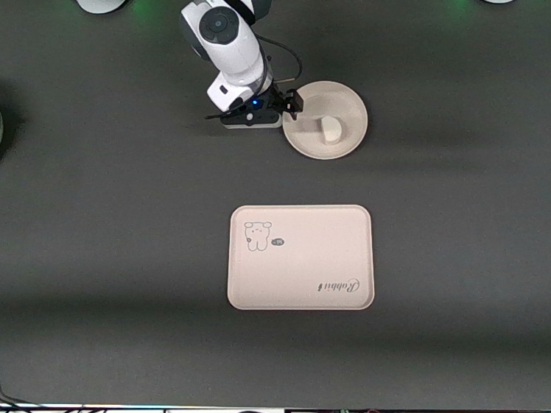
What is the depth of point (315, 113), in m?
1.134
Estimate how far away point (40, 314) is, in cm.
100.8
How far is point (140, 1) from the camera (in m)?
1.273
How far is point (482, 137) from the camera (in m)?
1.103
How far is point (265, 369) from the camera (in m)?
0.953
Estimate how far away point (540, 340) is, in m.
0.947
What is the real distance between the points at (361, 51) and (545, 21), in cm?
46.9
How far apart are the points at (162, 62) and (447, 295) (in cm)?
85.4
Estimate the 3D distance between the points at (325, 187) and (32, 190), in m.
0.673
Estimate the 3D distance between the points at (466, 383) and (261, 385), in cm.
39.7
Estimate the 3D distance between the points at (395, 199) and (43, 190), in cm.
80.2
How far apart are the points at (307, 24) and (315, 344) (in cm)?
75.2
